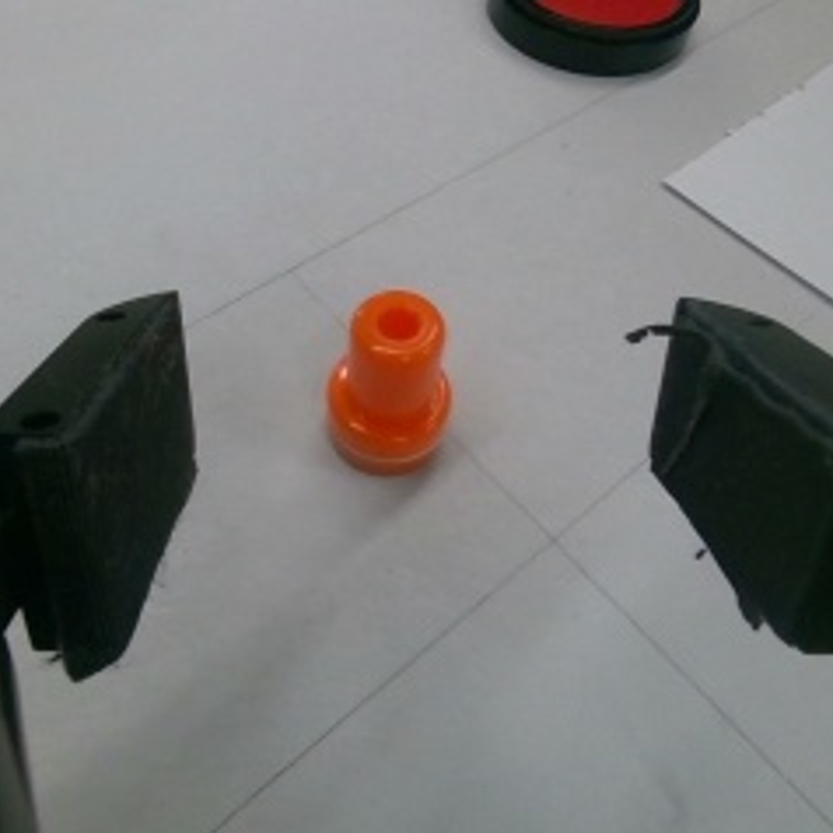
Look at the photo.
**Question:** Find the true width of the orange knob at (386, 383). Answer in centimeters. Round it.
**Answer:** 2

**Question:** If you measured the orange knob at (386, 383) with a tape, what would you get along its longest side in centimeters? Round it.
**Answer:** 4

